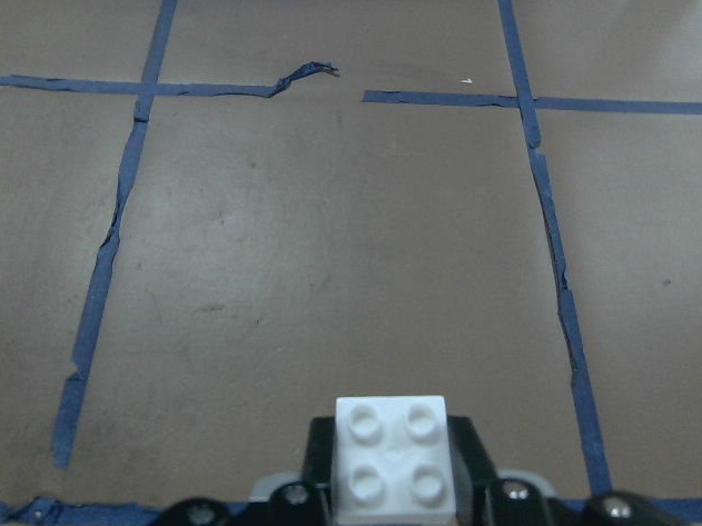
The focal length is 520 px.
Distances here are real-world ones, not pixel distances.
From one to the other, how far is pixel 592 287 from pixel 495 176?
8.4 centimetres

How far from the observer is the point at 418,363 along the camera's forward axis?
25.4 cm

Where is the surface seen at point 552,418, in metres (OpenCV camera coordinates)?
(0.095, 0.074, 0.245)

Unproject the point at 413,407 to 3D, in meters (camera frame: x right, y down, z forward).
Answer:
(0.018, 0.042, 0.148)

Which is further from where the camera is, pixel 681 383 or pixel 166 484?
pixel 681 383

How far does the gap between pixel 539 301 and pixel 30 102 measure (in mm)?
322

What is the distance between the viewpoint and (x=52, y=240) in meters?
0.275

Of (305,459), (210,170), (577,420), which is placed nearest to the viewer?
(305,459)

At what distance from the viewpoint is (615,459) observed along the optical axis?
0.779 ft

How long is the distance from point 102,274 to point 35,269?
0.035 m

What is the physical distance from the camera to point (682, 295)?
0.277 meters

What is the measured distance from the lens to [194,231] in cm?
28.1

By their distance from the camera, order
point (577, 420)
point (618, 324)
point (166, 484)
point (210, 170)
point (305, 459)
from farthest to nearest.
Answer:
point (210, 170) → point (618, 324) → point (577, 420) → point (166, 484) → point (305, 459)

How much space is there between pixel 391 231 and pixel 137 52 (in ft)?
0.687

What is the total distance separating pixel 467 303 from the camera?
270 mm

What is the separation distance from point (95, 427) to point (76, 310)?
0.198ft

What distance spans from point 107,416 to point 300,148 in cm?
17.7

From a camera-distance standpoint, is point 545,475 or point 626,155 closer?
point 545,475

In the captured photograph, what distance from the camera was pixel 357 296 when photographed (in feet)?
0.881

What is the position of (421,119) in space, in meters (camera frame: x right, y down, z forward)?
(0.044, -0.090, 0.325)

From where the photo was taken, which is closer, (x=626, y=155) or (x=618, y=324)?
(x=618, y=324)

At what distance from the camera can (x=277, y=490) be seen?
0.113 m

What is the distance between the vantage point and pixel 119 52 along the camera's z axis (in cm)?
33.9
